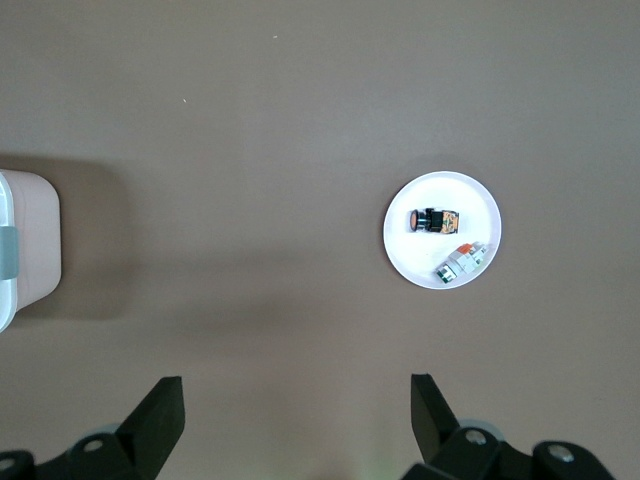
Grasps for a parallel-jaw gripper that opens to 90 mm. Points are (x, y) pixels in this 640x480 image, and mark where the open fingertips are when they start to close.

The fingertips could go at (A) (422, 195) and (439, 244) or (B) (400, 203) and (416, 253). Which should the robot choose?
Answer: A

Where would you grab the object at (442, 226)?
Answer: [[431, 237], [434, 201]]

